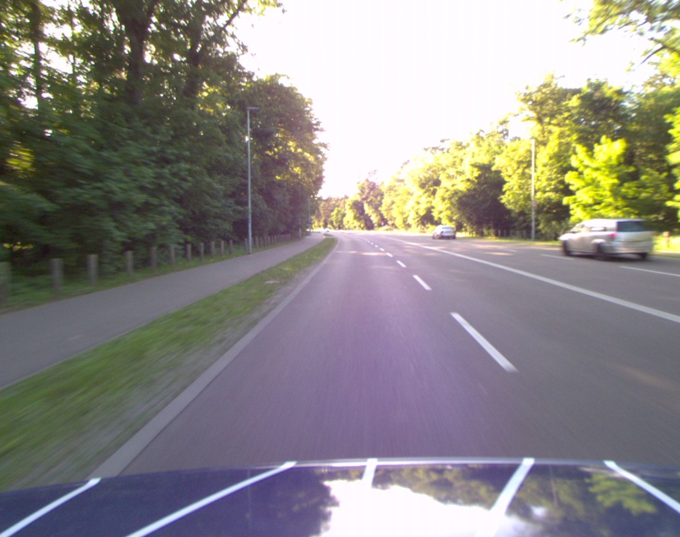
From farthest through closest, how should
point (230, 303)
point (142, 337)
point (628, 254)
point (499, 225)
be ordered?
1. point (499, 225)
2. point (628, 254)
3. point (230, 303)
4. point (142, 337)

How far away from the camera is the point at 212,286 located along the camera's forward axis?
13.6 meters

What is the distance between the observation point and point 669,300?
848 cm

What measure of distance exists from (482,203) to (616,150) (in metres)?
19.7

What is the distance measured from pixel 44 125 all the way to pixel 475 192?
44.1 metres

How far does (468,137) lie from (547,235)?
33144 millimetres

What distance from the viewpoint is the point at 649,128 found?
3327cm

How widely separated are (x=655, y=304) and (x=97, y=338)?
31.7ft

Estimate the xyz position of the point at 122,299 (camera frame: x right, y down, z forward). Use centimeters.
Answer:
(-511, 69, 1153)

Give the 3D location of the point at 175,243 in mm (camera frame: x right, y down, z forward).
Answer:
(-6491, -1057, 19093)

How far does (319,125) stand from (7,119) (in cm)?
3977

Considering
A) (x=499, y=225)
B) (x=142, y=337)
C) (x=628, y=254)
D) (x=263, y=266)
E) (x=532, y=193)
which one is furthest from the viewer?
(x=499, y=225)

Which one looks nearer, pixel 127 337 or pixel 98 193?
pixel 127 337

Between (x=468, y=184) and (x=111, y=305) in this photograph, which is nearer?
(x=111, y=305)

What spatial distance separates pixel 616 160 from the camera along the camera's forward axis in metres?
28.1

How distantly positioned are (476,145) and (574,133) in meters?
27.5

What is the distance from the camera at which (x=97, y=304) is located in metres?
10.9

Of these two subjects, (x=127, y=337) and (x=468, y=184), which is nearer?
(x=127, y=337)

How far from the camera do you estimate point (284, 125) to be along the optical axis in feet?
134

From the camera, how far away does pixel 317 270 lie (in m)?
17.7

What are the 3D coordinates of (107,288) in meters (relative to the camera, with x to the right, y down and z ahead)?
(-6.24, 0.49, 13.16)

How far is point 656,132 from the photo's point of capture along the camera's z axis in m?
32.9

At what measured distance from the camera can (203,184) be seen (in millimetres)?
19406
